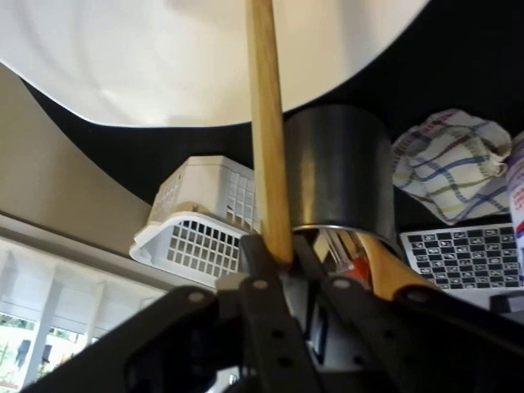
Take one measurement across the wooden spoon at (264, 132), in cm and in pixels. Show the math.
Real span ≈ 1.1 cm
Edge pixels: (252, 133), (283, 131)
Apparent span = √((283 - 252)² + (133 - 131)²) = 31 px
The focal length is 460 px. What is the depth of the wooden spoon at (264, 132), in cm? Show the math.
Distance = focal length · real span / apparent span = 460 · 1.1 / 31 = 16.3 cm
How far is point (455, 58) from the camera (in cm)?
41.0
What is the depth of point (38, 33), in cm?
30.6
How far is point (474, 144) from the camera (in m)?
0.49
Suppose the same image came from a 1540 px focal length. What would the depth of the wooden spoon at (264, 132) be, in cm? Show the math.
Distance = focal length · real span / apparent span = 1540 · 1.1 / 31 = 54.6 cm
